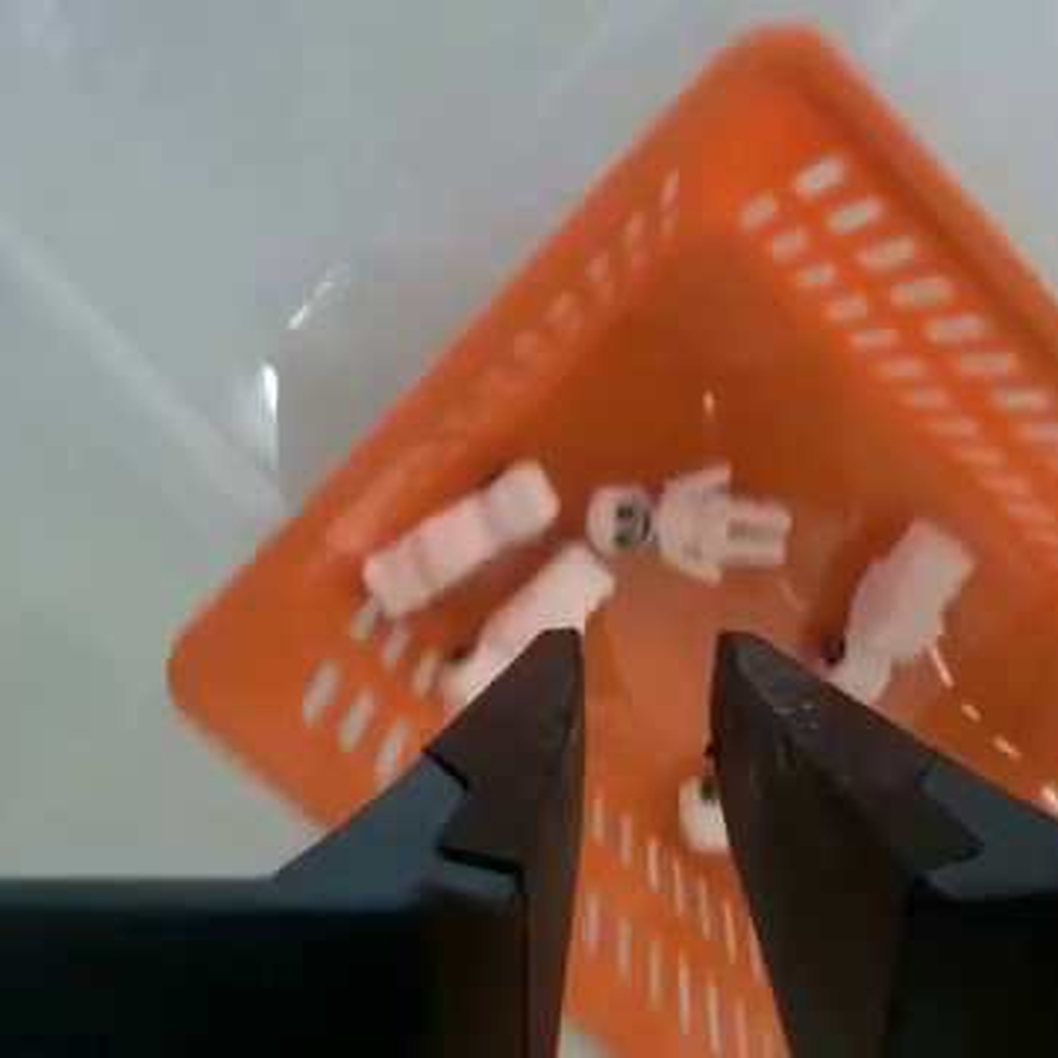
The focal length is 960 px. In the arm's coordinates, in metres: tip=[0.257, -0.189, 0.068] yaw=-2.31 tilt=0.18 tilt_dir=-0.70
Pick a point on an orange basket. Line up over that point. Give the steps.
Orange basket: pixel (777, 312)
Where the gripper would land: (640, 562)
Error right in the image ~ 0.023 m
Error up in the image ~ 0.044 m
Image right, in the arm's axes = (cos(yaw), sin(yaw)) = (cos(-2.31), sin(-2.31)) = (-0.674, -0.739)
Image up, in the arm's axes = (-sin(yaw), cos(yaw)) = (0.739, -0.674)
Move = error right * image right + error up * image up = 0.023 * (-0.674, -0.739) + 0.044 * (0.739, -0.674) = (0.017, -0.047) m
New position = tip + move = (0.257, -0.189) + (0.017, -0.047) = (0.274, -0.236) m
Distance to move = sqrt(0.017**2 + (-0.047)**2) = 0.050 m
Lined up before moving (within 0.02 m)? 0.050 >= 0.02, so no
